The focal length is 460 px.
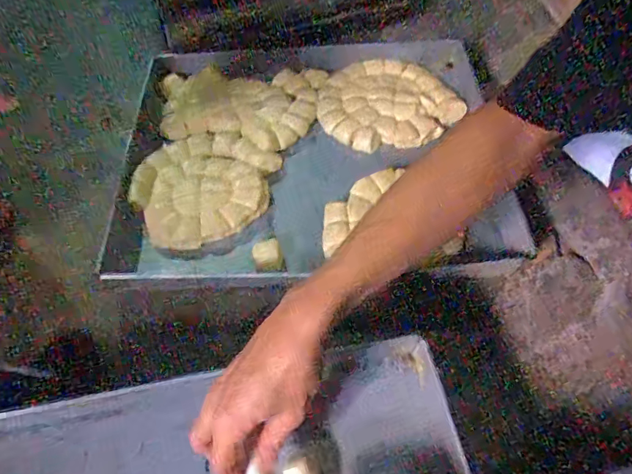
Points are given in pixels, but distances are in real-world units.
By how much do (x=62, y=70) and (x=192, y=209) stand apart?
0.221 m

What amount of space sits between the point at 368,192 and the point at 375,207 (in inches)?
0.90

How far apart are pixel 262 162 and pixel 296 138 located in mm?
69

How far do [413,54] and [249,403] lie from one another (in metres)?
0.596

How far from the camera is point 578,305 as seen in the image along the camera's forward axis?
1.791 feet

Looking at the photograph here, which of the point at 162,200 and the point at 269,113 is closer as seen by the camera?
the point at 162,200

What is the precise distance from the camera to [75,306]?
1.647ft

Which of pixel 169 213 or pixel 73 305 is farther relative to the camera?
pixel 169 213

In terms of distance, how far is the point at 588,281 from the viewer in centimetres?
55.8

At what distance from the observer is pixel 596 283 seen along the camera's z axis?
555mm

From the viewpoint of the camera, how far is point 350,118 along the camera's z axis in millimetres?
693

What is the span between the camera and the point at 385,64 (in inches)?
28.59

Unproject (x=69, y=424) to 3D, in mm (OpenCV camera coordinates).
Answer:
(-236, 181, 442)

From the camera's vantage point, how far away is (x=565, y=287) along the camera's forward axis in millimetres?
559

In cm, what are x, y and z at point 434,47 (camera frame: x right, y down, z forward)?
(18.3, -29.2, 70.7)

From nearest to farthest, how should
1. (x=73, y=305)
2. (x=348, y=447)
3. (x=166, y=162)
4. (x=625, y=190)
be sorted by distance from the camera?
1. (x=348, y=447)
2. (x=73, y=305)
3. (x=625, y=190)
4. (x=166, y=162)

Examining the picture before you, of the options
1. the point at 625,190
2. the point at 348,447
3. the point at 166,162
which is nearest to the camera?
the point at 348,447

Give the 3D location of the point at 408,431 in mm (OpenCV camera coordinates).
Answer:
(89, 187, 443)

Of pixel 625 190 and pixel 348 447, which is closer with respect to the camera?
pixel 348 447

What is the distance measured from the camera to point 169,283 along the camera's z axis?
0.538 meters

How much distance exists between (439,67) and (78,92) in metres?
0.514

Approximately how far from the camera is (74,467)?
429 millimetres

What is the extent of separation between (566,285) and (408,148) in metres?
0.278
